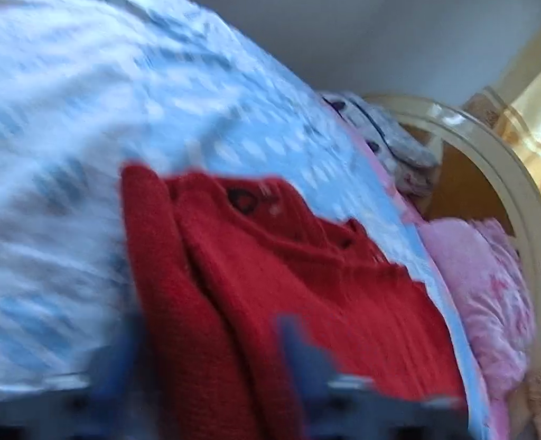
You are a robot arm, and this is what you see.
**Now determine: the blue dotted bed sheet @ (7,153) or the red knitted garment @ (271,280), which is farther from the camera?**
The red knitted garment

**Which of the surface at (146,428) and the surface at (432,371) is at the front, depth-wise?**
The surface at (146,428)

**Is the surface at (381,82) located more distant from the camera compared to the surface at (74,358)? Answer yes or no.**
Yes

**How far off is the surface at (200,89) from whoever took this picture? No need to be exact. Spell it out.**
Thirty-three centimetres

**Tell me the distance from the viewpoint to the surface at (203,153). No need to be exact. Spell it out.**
Twenty-three centimetres

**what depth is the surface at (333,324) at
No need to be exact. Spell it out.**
Nineteen centimetres

